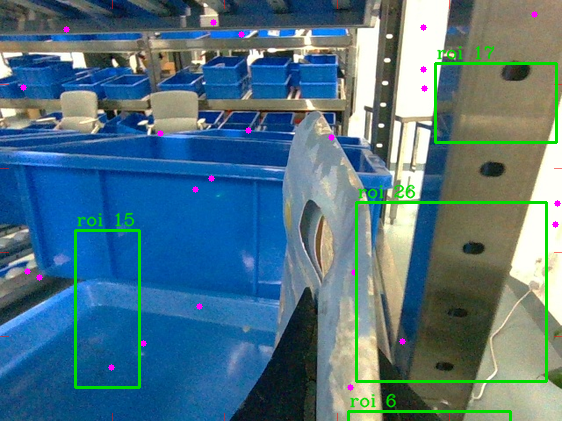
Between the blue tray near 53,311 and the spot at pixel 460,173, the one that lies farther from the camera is the blue tray near 53,311.
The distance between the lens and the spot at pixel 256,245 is 0.404m.
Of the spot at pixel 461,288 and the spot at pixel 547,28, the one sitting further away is the spot at pixel 461,288.
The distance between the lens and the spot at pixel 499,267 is 0.211m.
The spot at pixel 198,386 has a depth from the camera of 0.337m.
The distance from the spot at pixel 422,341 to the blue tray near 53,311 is 0.392m.
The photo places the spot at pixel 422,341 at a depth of 0.244m.
